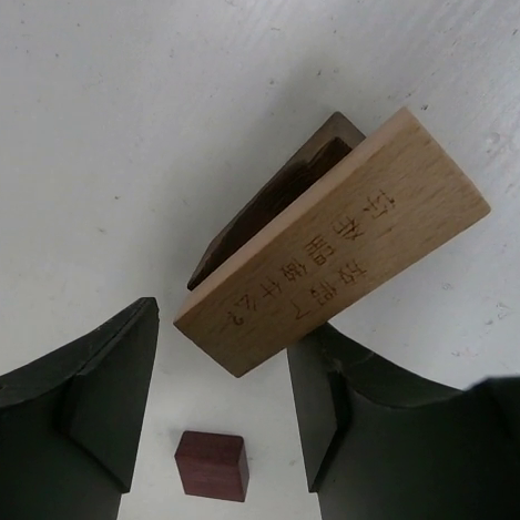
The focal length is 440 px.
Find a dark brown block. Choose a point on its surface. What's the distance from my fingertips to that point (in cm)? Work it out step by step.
Where the fingertips would meet: pixel (217, 307), depth ≈ 14.9 cm
Dark brown block: pixel (211, 459), depth ≈ 19.0 cm
Forward = object depth - fingertip depth = 19.0 - 14.9 = 4.1 cm
Right of the fingertips ≈ -0.5 cm
Down from the fingertips ≈ 7.2 cm
Straight-line distance = sqrt(forward^2 + right^2 + down^2) = sqrt(4.1^2 + (-0.5)^2 + 7.2^2) = 8.3 cm
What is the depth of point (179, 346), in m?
0.178
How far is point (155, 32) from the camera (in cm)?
11.9
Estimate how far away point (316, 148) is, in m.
0.105
